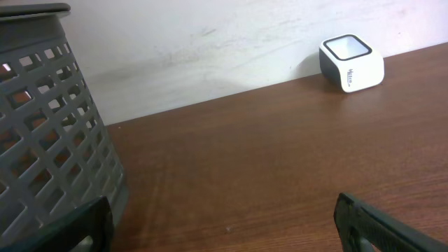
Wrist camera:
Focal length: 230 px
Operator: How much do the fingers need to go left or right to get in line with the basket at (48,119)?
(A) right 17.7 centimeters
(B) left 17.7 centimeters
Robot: (B) left 17.7 centimeters
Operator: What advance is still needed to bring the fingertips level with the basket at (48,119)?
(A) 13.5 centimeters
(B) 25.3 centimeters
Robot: (A) 13.5 centimeters
